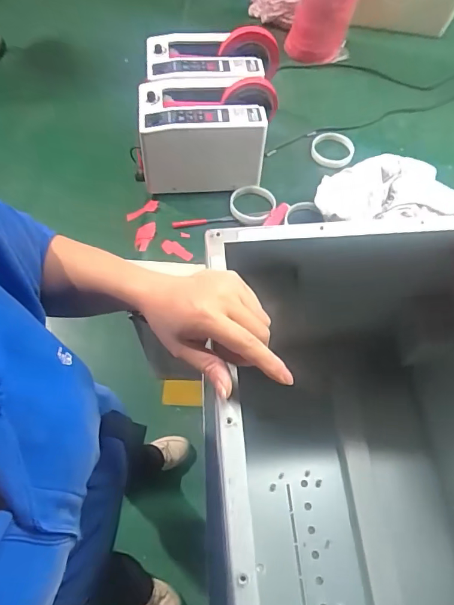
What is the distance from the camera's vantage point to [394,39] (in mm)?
1113

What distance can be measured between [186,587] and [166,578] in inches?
2.18

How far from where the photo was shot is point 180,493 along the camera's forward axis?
3.950ft

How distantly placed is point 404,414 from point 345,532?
175mm

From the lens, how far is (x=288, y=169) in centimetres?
86.3

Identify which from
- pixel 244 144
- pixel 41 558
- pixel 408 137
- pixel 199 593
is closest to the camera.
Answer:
pixel 41 558

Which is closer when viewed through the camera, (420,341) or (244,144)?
(420,341)

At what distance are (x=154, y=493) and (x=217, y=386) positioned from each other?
1046 mm

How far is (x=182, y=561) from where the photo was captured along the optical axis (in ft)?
3.680

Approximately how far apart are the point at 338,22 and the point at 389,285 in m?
0.646

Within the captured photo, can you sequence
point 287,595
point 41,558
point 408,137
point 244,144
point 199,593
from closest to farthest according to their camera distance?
point 41,558 < point 287,595 < point 244,144 < point 408,137 < point 199,593

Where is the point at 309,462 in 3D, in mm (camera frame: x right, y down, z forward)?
(112, 216, 583)

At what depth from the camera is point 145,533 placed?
1.139 m

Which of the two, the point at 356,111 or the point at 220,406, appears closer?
the point at 220,406

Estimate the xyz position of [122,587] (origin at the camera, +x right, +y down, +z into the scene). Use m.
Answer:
(-0.259, 0.708, 1.067)

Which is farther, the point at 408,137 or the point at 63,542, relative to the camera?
the point at 408,137

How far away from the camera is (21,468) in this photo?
0.816ft

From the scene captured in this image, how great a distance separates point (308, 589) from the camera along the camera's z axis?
20.64 inches

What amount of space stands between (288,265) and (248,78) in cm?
45.0

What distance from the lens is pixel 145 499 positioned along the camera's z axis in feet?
3.945

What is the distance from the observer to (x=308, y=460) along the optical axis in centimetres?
58.4

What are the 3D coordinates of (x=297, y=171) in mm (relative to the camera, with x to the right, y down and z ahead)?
(142, -263, 860)

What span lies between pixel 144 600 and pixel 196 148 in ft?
3.539
